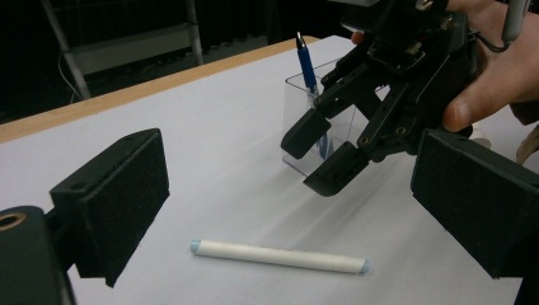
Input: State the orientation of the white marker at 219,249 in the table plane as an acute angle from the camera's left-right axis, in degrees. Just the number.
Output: 7
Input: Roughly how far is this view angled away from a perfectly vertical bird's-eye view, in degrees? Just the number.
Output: 51
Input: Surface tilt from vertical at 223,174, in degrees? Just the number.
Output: 90
